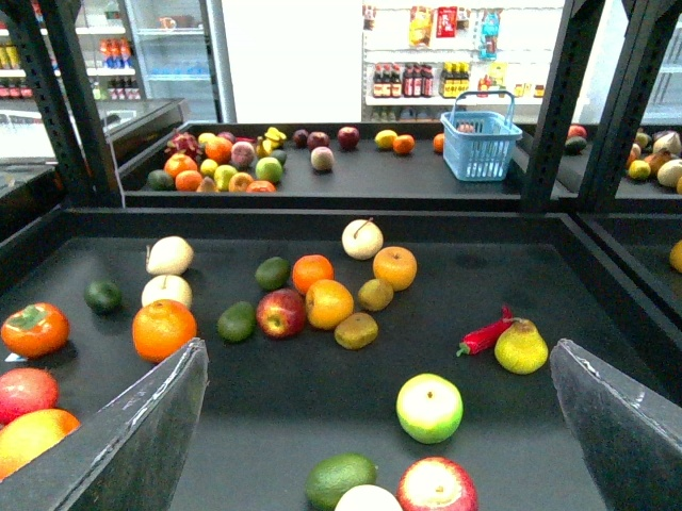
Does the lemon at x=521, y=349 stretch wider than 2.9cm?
Yes.
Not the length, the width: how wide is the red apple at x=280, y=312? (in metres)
From the image, the width of the red apple at x=280, y=312 is estimated at 0.079m.
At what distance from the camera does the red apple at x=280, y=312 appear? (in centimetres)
The red apple at x=280, y=312 is at a depth of 68.1cm.
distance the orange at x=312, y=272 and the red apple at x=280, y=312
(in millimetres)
The Euclidean distance from the orange at x=312, y=272 to the red apple at x=280, y=312 measures 126mm.
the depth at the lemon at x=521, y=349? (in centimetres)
The z-distance from the camera to the lemon at x=521, y=349 is 61.4cm.
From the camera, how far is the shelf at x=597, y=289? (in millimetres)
The shelf at x=597, y=289 has a depth from the camera of 798mm.
